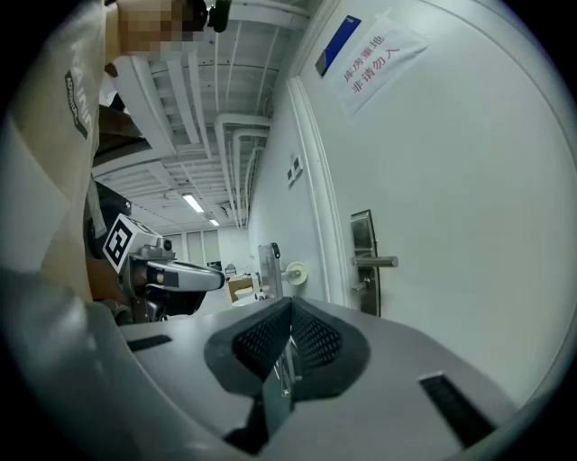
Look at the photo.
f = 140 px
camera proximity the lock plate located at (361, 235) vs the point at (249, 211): lock plate located at (361, 235)
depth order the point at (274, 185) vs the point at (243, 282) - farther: point at (243, 282)
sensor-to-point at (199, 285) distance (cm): 14.4
